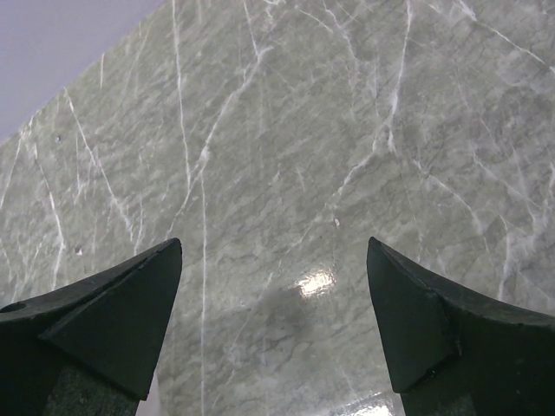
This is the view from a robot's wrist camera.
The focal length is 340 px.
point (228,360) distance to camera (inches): 13.6
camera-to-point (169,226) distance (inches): 16.2
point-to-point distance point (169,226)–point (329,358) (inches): 9.3
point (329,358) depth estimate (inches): 12.1
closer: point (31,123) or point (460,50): point (460,50)
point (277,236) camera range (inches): 13.8
